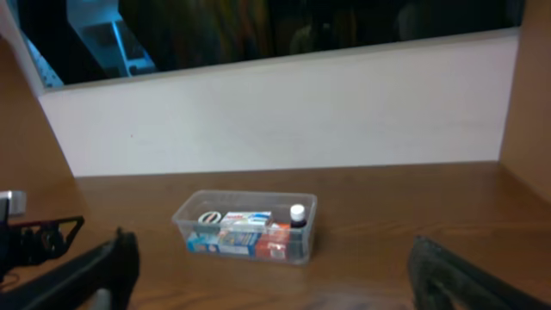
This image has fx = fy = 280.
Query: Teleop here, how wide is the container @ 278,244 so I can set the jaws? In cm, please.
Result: about 15.8 cm
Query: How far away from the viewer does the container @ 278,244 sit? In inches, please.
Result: about 22.8 in
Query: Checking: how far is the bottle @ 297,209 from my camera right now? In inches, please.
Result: about 22.8 in
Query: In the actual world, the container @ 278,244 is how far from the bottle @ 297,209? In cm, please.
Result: about 8.2 cm
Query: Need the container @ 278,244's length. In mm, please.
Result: about 309 mm
